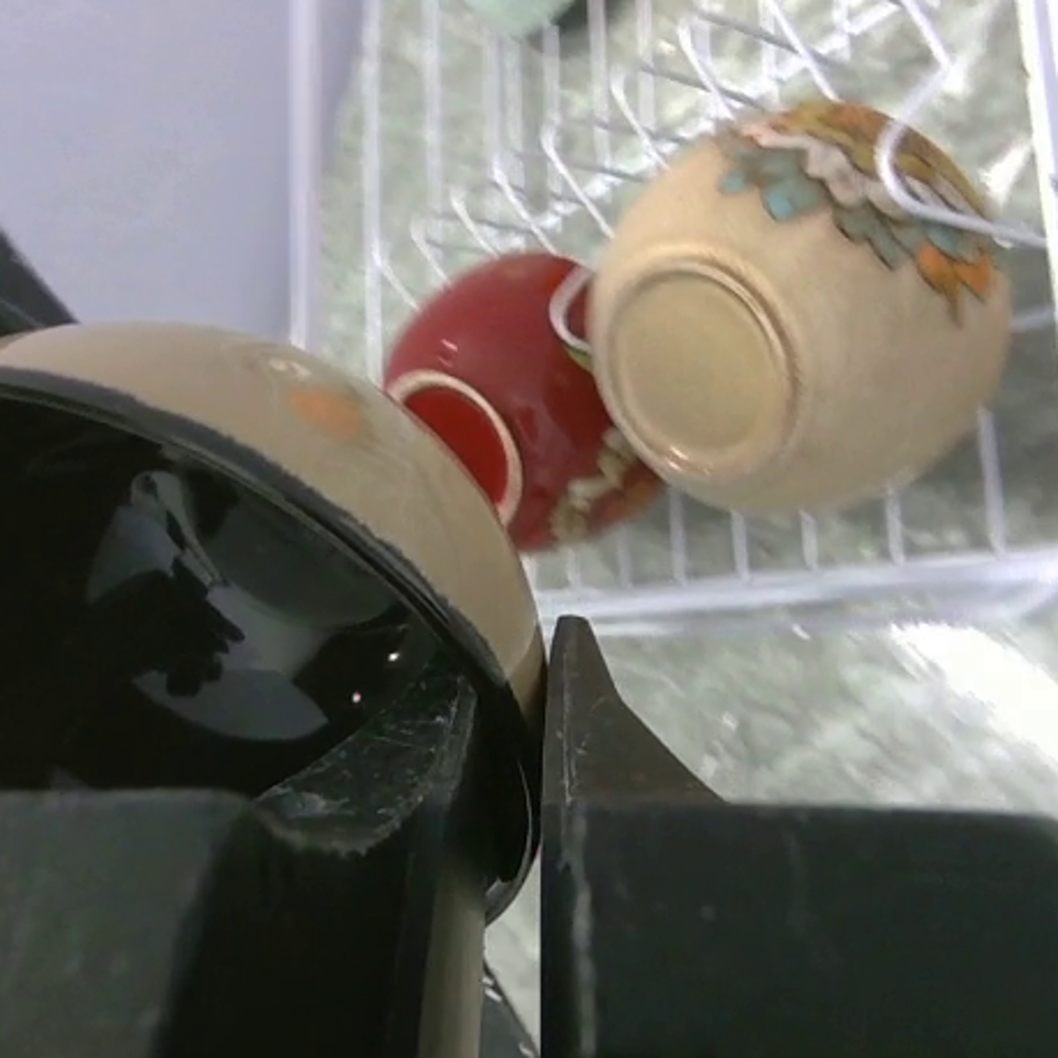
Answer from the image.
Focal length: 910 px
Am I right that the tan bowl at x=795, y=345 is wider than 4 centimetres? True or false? true
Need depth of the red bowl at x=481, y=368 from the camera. 0.293 metres
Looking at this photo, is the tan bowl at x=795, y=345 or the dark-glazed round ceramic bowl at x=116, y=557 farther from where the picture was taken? the tan bowl
